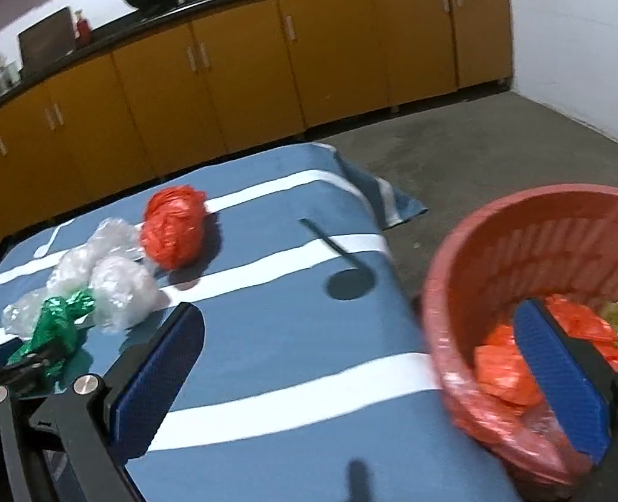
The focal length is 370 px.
The point at (234, 377) and the point at (452, 275): distance?
Options: 169 mm | 290 mm
169 mm
Is the point at (311, 286) at less than 380 mm from the camera?
Options: Yes | No
Yes
Calculate the distance from the point at (604, 15) to the point at (374, 453).
Options: 199 mm | 796 mm | 1593 mm | 398 mm
1593 mm
how far away is the point at (86, 175) from the camera in this shot
Options: 6962 mm | 3297 mm | 1562 mm
1562 mm
depth check: the point at (114, 164) vs the point at (234, 377), which is farther
Options: the point at (234, 377) | the point at (114, 164)
the point at (114, 164)
What's the straight distance from the point at (311, 286) over to the point at (86, 175)?
Options: 1719 mm | 1018 mm
1719 mm
